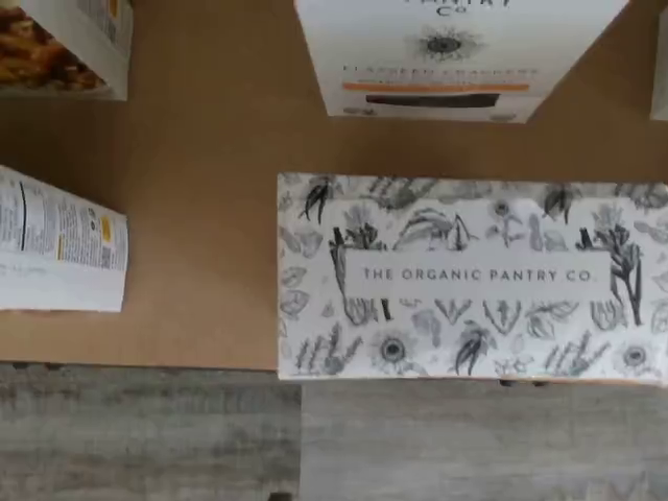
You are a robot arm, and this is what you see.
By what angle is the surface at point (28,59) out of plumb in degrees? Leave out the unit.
1
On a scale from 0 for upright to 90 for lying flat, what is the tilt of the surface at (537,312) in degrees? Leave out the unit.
81
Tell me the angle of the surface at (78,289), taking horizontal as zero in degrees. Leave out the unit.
88
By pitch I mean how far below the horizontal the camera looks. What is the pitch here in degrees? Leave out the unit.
84
